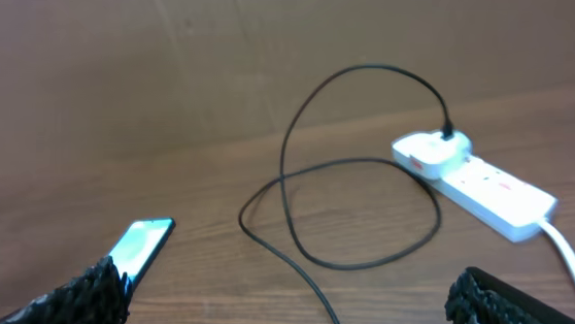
what is distance between the spot at (353,176) and the spot at (202,209)
Report lengths in inches. Answer in a sentence.
The distance is about 9.2 inches.
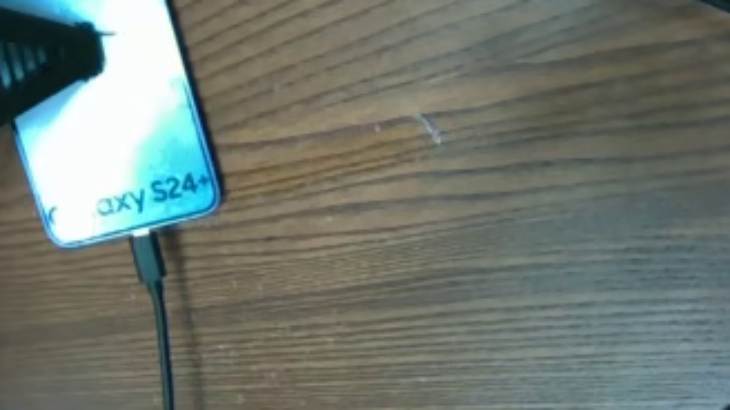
what is distance between the spot at (593,21) and the spot at (657,112)
Report lengths in inches. Answer in a sentence.
The distance is about 1.5 inches.
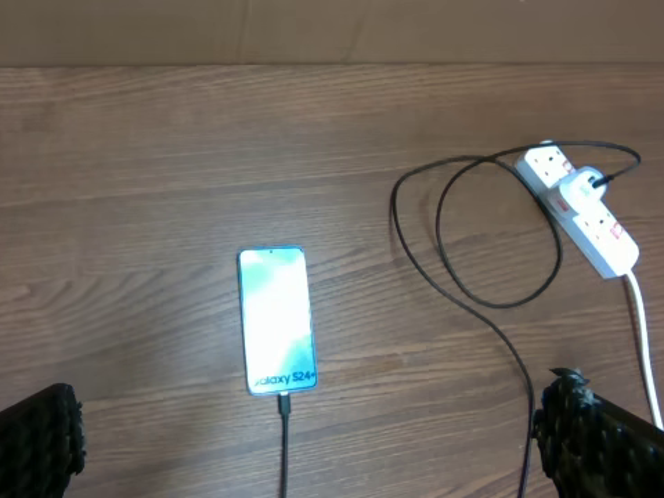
what is distance between the spot at (288,78) and the spot at (62,67)
Report lengths in inches. Answer in a sentence.
The distance is about 10.6 inches.
